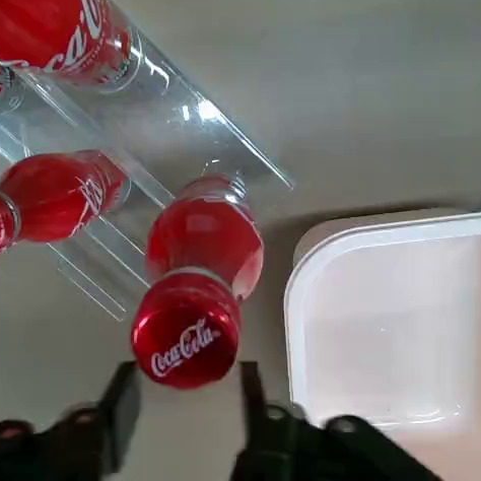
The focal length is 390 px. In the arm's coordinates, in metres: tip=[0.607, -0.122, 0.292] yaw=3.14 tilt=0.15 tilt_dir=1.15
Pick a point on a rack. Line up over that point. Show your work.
Rack: pixel (203, 110)
Where the gripper would land: (222, 224)
Offset right in the image ≈ -0.019 m
Offset up in the image ≈ 0.119 m
Image right, in the arm's axes = (cos(yaw), sin(yaw)) = (cos(3.14), sin(3.14)) = (-1.000, 0.002)
Image up, in the arm's axes = (-sin(yaw), cos(yaw)) = (-0.002, -1.000)
Move = offset right × image right + offset up × image up = -0.019 × (-1.000, 0.002) + 0.119 × (-0.002, -1.000) = (0.019, -0.119) m
Target = tip + move = (0.607, -0.122) + (0.019, -0.119) = (0.626, -0.241) m
Distance to move = √(0.019² + (-0.119)²) = 0.121 m
Lined up already (within 0.02 m)? 0.121 ≥ 0.02, so no
